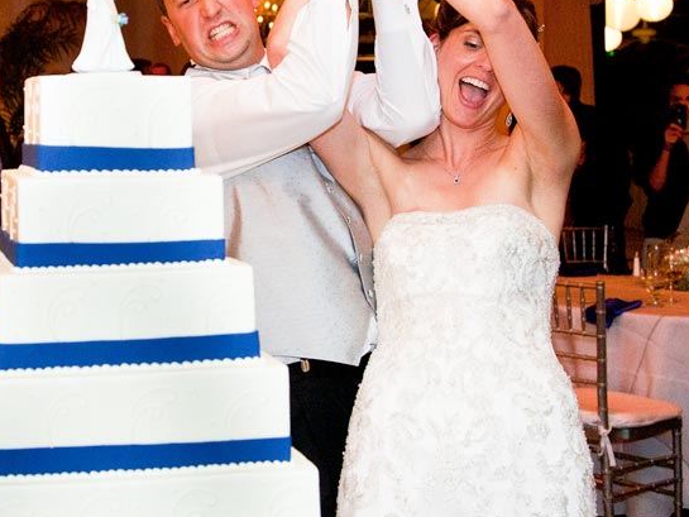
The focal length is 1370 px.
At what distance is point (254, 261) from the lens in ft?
8.57

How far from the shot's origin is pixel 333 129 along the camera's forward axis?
9.07 feet

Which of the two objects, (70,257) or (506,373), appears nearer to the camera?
(70,257)

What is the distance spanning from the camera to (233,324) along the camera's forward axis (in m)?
1.76

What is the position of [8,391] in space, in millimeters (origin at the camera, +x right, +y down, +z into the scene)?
(-401, 158, 1639)

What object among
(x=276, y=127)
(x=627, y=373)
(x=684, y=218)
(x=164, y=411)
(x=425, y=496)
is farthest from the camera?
(x=684, y=218)

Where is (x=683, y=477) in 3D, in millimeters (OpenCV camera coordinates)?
(1417, 914, 5789)

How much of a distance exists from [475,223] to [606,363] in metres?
2.84

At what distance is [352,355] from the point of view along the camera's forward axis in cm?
273

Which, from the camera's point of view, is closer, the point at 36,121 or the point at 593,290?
the point at 36,121

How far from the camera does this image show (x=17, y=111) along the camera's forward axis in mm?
11329

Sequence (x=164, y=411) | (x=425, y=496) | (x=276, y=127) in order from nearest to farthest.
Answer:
(x=164, y=411) < (x=276, y=127) < (x=425, y=496)

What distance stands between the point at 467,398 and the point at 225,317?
1029 millimetres

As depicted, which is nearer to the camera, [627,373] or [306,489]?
[306,489]

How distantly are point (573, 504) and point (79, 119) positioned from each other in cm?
137

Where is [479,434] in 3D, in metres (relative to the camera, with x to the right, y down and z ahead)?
(0.26, 0.34, 2.68)

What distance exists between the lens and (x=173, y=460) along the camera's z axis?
1712 mm

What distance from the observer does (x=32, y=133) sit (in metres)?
1.81

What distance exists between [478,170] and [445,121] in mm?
125

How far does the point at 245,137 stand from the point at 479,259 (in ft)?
2.15

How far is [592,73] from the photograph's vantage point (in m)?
12.8

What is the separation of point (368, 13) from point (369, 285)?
13288 millimetres

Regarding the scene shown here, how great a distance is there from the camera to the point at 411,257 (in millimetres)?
2750
